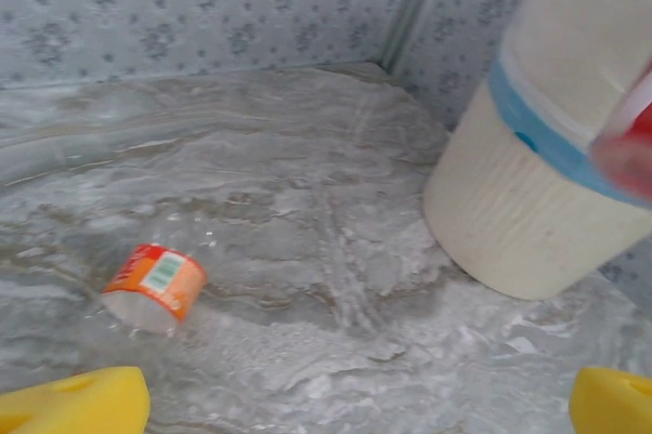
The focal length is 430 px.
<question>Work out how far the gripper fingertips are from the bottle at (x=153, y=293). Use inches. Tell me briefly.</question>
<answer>9.1in from the fingertips.</answer>
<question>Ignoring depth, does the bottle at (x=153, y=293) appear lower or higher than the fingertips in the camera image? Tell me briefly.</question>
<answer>The bottle at (x=153, y=293) is higher in the camera image.</answer>
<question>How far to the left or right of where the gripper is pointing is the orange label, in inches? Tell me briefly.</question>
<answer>5.4in to the left.</answer>
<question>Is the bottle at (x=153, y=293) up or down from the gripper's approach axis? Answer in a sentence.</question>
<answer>Shift down.</answer>
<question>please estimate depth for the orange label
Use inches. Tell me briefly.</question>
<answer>11.5in or so.</answer>
